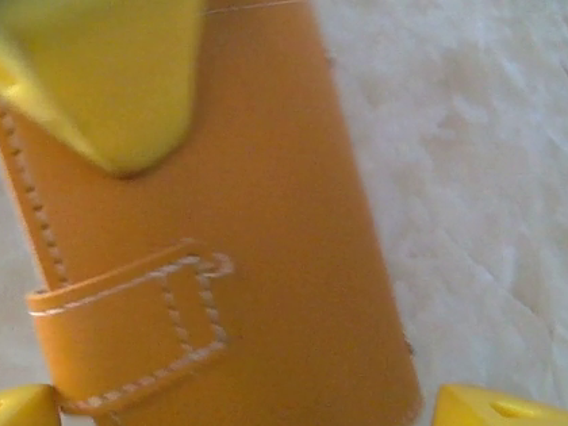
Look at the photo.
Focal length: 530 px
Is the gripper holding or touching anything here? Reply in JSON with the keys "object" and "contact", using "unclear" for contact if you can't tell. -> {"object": "orange-tan leather-look case", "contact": "unclear"}
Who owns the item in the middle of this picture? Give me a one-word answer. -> Unknown
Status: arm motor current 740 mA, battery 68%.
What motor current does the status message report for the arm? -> 740 mA
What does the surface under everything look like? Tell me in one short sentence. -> It is pale, with a mottled, marble-like pattern.
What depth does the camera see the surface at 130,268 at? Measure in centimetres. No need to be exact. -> 9
